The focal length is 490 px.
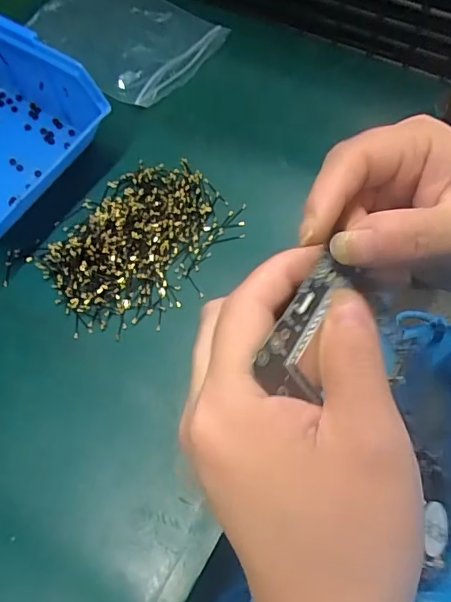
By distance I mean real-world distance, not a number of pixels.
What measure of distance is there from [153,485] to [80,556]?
0.05 meters

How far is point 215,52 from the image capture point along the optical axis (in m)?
0.37

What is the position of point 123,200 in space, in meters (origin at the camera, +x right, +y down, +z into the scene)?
(-0.068, -0.067, 0.335)

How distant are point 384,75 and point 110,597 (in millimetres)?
389

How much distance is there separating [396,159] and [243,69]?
0.25m

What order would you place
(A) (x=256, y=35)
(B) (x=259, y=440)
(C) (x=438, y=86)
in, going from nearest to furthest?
(B) (x=259, y=440), (C) (x=438, y=86), (A) (x=256, y=35)

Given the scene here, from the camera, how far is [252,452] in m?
0.13

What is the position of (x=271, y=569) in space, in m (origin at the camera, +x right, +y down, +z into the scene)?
(0.012, 0.072, 0.130)

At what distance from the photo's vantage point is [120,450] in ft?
0.91

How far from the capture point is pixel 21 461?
27.8cm

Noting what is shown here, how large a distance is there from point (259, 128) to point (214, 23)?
0.341 feet

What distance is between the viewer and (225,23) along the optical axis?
0.40 m

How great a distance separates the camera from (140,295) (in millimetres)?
316

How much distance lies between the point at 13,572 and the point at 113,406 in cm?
9.7

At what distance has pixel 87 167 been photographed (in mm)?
354

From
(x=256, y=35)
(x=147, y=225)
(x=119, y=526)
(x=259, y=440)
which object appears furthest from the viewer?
(x=256, y=35)

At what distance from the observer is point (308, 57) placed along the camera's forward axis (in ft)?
1.28

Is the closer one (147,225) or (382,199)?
(382,199)

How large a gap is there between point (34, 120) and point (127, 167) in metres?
0.09

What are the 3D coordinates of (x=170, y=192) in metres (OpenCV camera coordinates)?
(-0.037, -0.074, 0.341)

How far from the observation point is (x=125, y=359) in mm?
299

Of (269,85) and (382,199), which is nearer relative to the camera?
(382,199)

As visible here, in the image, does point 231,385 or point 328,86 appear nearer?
point 231,385
